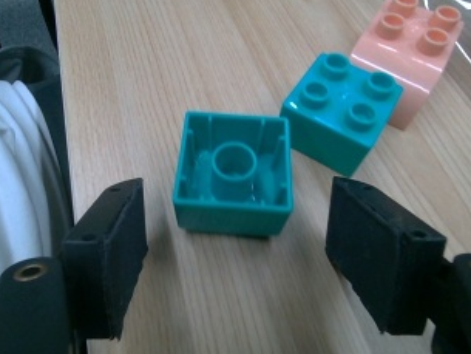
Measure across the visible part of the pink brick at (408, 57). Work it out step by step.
Actual size ≈ 3.1 cm
Opposite edges: (366, 30), (439, 77)
Apparent size = sqrt((439 - 366)^2 + (77 - 30)^2) = 87 px
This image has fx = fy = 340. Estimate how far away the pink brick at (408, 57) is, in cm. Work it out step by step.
Depth = focal length * actual size / apparent size = 340 * 3.1 / 87 = 12.1 cm
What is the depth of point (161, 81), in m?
0.14
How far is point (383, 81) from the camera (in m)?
0.11
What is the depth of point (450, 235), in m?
0.11
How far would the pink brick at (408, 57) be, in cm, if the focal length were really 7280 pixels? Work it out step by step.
Depth = focal length * actual size / apparent size = 7280 * 3.1 / 87 = 259.4 cm
